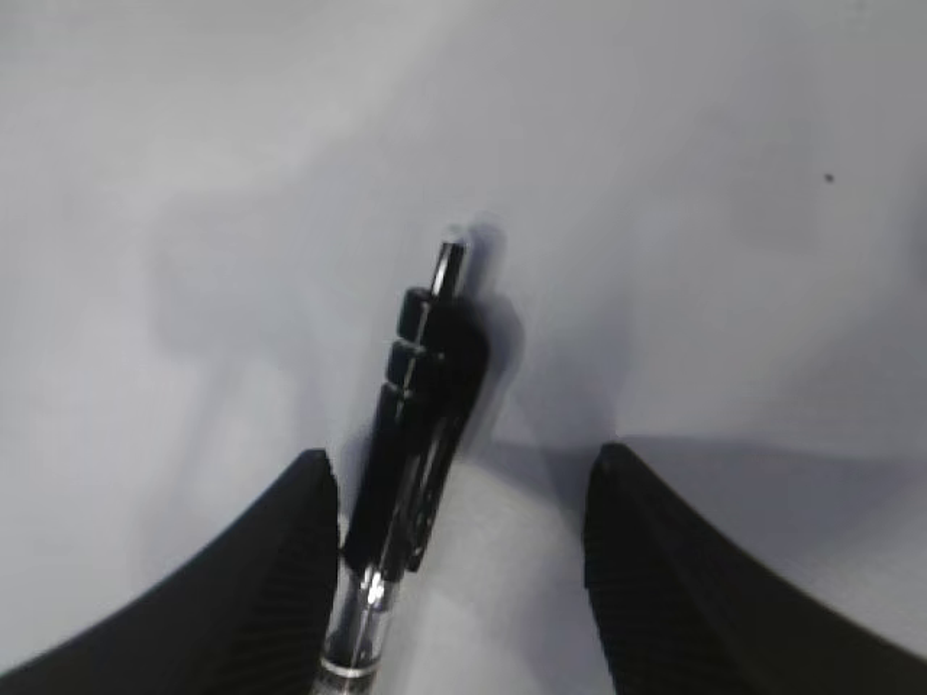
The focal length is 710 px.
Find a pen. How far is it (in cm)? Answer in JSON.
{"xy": [439, 355], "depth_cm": 11.4}
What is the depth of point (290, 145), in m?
0.120
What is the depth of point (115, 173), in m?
0.125
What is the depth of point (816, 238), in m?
0.110
